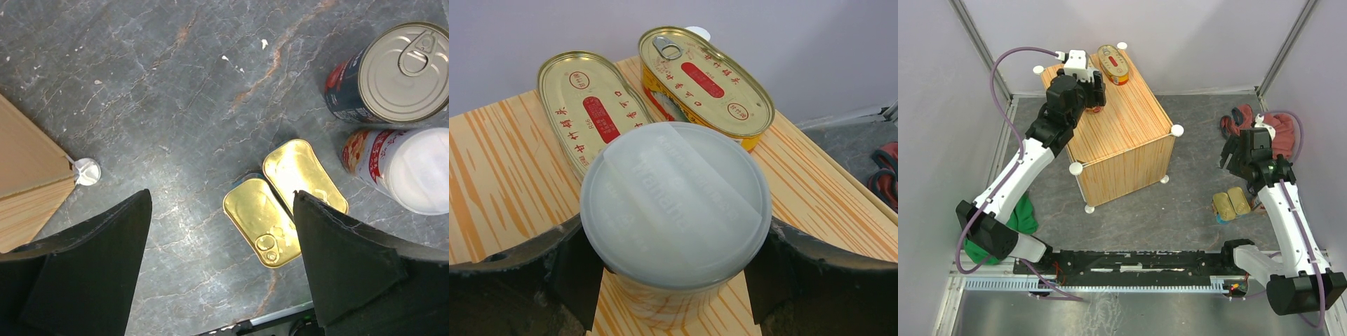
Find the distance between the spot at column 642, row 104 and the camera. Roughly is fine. 22 cm
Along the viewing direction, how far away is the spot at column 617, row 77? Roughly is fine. 23 cm
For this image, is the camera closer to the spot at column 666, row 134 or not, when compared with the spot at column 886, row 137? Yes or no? yes
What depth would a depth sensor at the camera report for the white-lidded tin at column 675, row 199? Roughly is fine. 9 cm
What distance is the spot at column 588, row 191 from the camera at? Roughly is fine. 10 cm
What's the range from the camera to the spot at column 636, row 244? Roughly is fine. 8 cm
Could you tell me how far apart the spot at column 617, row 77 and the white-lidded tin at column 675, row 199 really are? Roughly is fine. 17 cm
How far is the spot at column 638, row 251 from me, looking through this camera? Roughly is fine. 8 cm
